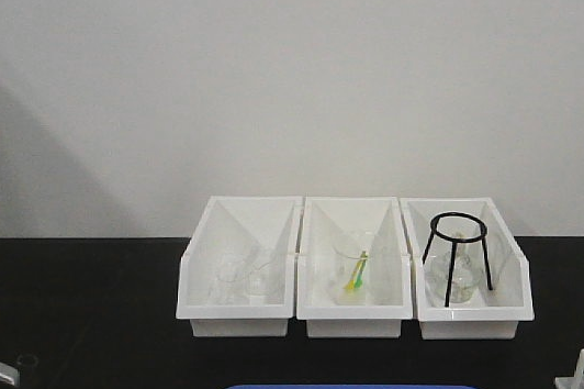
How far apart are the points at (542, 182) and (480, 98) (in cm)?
20.2
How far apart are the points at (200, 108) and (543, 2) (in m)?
0.575
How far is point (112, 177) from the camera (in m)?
0.961
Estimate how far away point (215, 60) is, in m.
0.869
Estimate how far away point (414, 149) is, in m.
0.936
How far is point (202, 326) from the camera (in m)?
0.751
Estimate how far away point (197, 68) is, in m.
0.873
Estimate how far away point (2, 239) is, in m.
0.986
